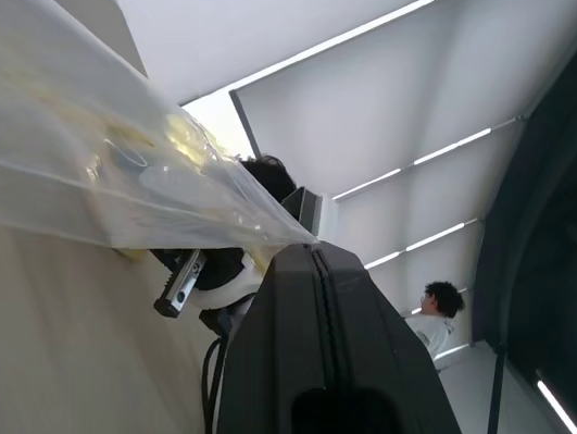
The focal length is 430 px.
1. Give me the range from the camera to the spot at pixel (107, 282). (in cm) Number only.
29.2
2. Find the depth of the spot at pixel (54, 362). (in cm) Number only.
20.4
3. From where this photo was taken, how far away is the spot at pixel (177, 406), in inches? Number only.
12.6
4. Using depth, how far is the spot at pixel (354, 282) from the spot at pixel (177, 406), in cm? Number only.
29.5
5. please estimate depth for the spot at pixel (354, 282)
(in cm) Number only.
7.6
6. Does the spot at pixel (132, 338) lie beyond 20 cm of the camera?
yes
